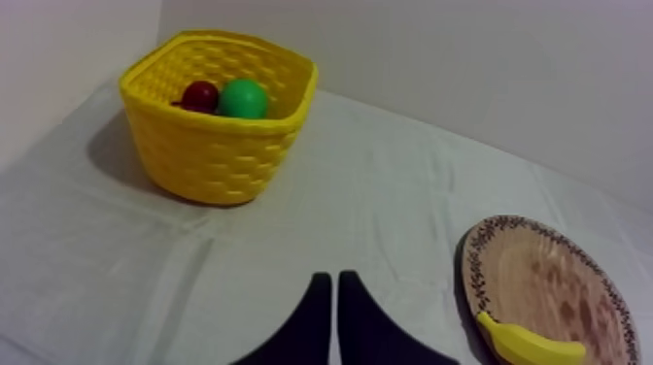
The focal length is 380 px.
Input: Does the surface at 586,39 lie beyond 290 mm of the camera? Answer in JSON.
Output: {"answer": true}
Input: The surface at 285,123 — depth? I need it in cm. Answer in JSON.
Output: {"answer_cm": 32.5}
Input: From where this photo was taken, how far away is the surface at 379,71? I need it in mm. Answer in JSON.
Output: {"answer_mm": 632}
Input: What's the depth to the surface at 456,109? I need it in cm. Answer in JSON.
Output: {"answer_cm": 64.7}
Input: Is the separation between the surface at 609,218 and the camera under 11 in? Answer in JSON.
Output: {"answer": false}
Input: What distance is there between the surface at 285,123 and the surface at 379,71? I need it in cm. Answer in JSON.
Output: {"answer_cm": 36.3}
